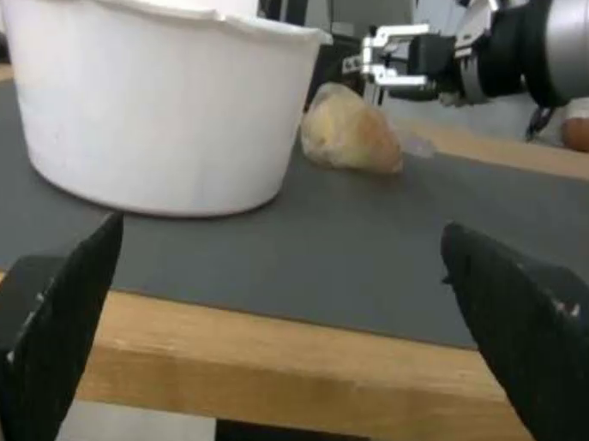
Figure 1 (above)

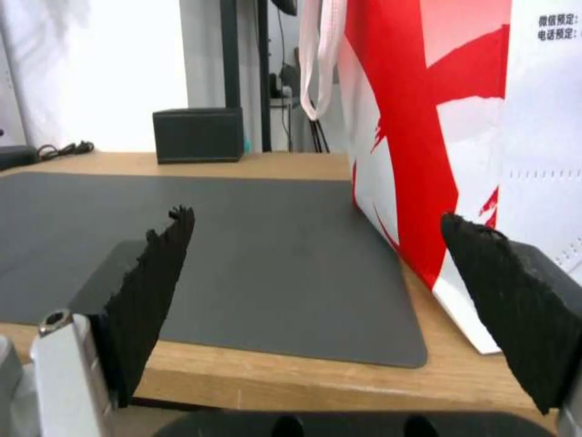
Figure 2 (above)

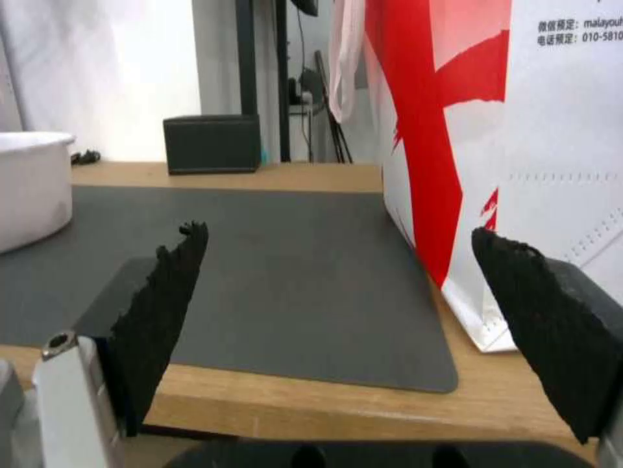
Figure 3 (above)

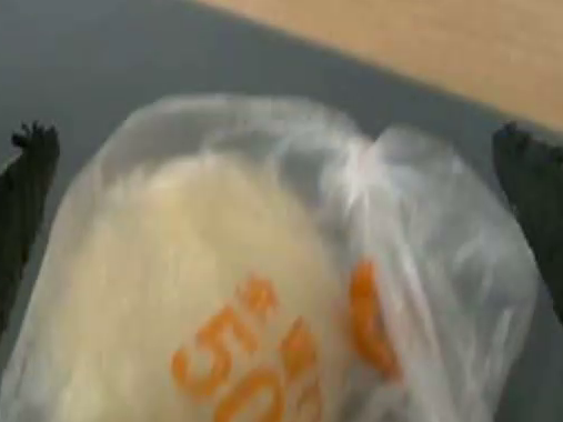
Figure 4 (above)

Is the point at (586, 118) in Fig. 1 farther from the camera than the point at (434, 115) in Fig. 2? yep
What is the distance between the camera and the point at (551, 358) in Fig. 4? 0.169 m
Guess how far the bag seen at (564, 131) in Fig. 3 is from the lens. 0.192 m
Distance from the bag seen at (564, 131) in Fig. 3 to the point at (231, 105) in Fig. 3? 0.958 m
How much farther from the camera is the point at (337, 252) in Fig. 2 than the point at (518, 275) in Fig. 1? 0.231 m
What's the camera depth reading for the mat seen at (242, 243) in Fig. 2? 0.359 m
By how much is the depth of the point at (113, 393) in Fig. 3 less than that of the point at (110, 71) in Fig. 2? 0.770 m
